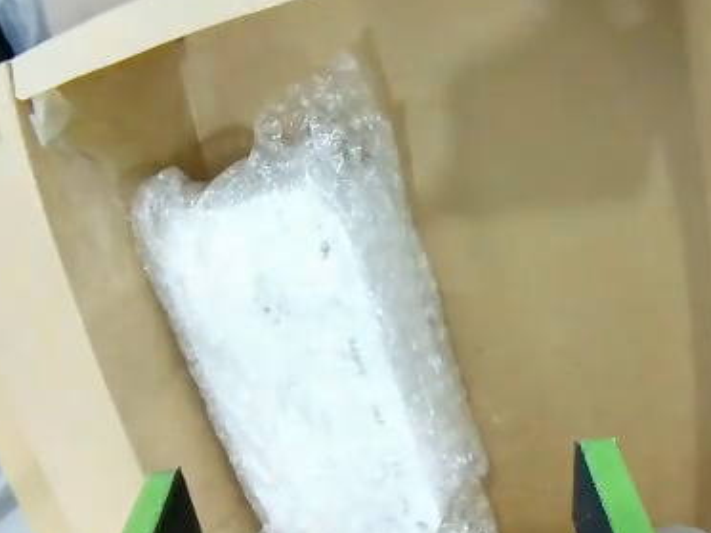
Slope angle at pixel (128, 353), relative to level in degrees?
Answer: Around 79°.
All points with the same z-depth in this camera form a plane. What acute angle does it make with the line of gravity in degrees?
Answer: Around 61°.
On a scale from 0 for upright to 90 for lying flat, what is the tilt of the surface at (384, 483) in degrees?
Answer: Around 81°.
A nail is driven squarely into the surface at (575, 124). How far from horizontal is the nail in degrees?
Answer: Around 88°.
